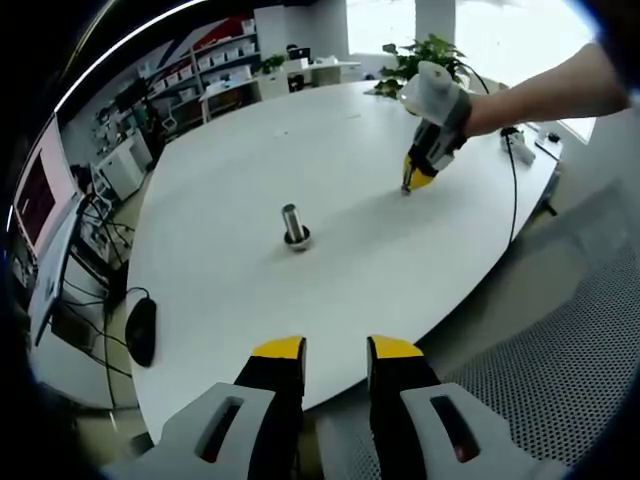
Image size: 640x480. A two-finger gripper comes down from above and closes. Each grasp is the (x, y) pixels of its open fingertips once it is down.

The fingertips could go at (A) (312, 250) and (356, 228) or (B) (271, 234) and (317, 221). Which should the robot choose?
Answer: B

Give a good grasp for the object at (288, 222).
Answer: [[277, 229], [311, 224]]

